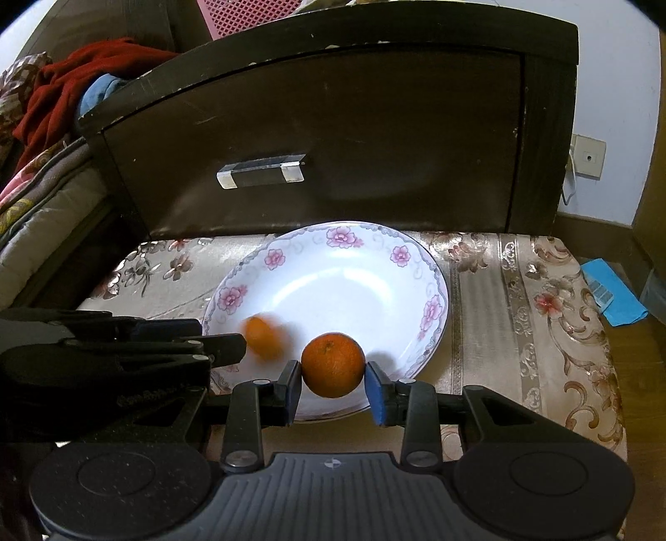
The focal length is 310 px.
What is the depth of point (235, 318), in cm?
24.2
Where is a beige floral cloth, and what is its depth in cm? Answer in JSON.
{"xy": [523, 333], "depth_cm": 19.2}
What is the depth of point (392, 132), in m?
0.220
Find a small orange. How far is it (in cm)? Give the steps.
Pixel: (331, 361)
Opposite edges: (333, 333), (333, 398)
Size in pixels = 398 - 333 = 65 px
Physical size ≈ 3.0 cm
Distance = focal length × physical size / size in pixels = 310 × 3.0 / 65 = 14.3 cm
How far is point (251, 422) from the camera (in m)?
0.071
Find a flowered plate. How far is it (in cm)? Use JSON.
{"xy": [361, 280], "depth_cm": 25.1}
